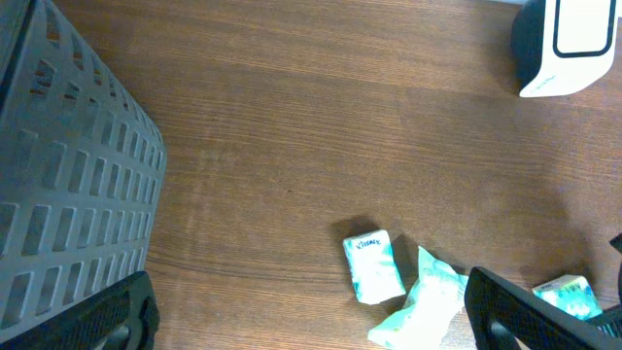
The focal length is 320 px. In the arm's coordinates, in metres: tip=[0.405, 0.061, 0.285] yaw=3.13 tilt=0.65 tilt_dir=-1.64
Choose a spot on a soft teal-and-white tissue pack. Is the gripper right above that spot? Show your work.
Soft teal-and-white tissue pack: pixel (376, 282)
Where the gripper would land: (301, 249)
Error right in the picture ≈ 0.084 m
Error up in the picture ≈ -0.034 m
Picture right, in the arm's axes = (cos(yaw), sin(yaw)) = (cos(3.13), sin(3.13)) = (-1.000, 0.012)
Picture up, in the arm's axes = (-sin(yaw), cos(yaw)) = (-0.012, -1.000)
Move = error right · picture right + error up · picture up = 0.084 · (-1.000, 0.012) + (-0.034) · (-0.012, -1.000) = (-0.084, 0.035) m
Goal = tip + move = (0.405, 0.061) + (-0.084, 0.035) = (0.321, 0.096) m
Length of the move = √((-0.084)² + 0.035²) = 0.091 m
Lined up (within 0.02 m)? 0.091 ≥ 0.02, so no
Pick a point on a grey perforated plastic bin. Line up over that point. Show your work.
Grey perforated plastic bin: pixel (83, 151)
Where the gripper would land: (301, 249)
Error right in the picture ≈ -0.151 m
Error up in the picture ≈ 0.070 m
Picture right, in the arm's axes = (cos(yaw), sin(yaw)) = (cos(3.13), sin(3.13)) = (-1.000, 0.012)
Picture up, in the arm's axes = (-sin(yaw), cos(yaw)) = (-0.012, -1.000)
Move = error right · picture right + error up · picture up = -0.151 · (-1.000, 0.012) + 0.070 · (-0.012, -1.000) = (0.150, -0.072) m
Goal = tip + move = (0.405, 0.061) + (0.150, -0.072) = (0.555, -0.011) m
Length of the move = √(0.150² + (-0.072)²) = 0.166 m
Lined up already (within 0.02 m)? 0.166 ≥ 0.02, so no
